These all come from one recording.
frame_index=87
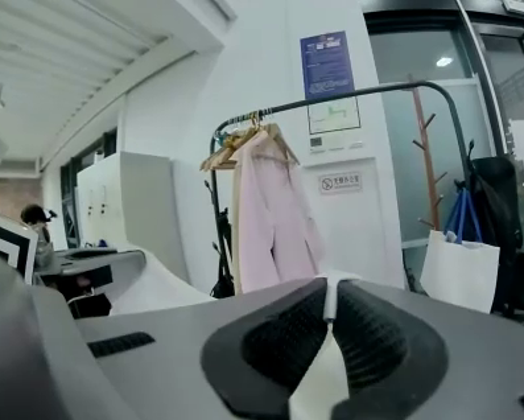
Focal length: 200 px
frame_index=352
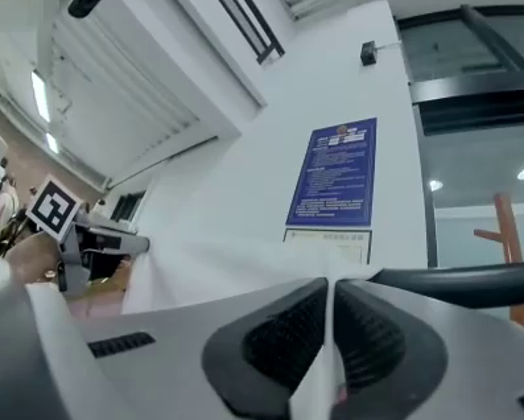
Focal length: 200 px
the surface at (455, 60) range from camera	35 inches
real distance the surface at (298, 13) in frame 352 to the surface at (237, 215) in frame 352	119 inches
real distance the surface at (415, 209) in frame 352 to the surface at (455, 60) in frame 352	73 inches
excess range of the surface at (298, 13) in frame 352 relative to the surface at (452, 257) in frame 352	59 inches
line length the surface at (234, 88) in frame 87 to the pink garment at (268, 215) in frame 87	43 inches
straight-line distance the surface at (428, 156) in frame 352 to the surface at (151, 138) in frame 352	113 inches
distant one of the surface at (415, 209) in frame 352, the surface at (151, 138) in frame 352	the surface at (151, 138) in frame 352
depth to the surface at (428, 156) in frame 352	31 inches
